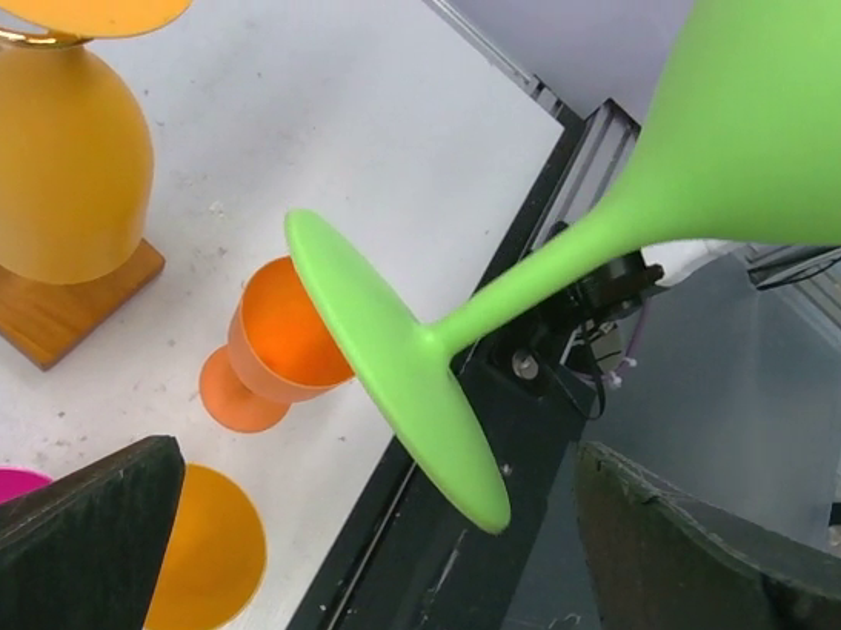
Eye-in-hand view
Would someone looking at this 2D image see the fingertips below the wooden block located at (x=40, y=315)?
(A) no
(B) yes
B
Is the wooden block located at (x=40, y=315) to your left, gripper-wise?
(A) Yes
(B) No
A
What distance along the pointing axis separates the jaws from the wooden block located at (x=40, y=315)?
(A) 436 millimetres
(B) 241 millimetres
B
